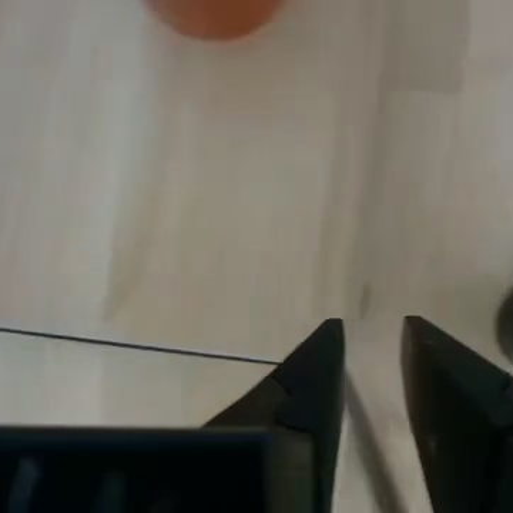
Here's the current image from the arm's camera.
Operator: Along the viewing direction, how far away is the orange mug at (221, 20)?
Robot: In camera coordinates, the orange mug at (221, 20) has a depth of 23.6 cm.
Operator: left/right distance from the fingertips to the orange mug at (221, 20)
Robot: Seen from the wrist camera, the orange mug at (221, 20) is offset from the fingertips by 6.3 cm left.
